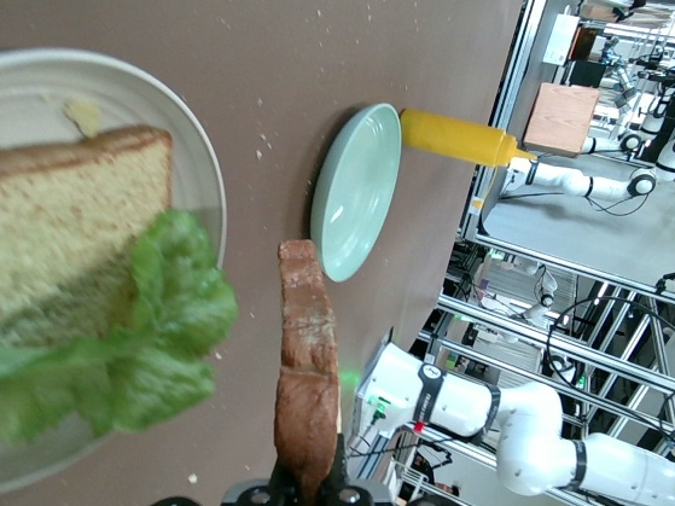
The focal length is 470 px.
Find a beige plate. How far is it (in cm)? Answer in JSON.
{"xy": [10, 96], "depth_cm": 17.6}
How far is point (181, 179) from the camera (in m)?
0.266
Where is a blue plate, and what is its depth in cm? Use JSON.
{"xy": [359, 172], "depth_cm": 52.5}
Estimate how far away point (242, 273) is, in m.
0.387
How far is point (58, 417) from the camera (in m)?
0.215
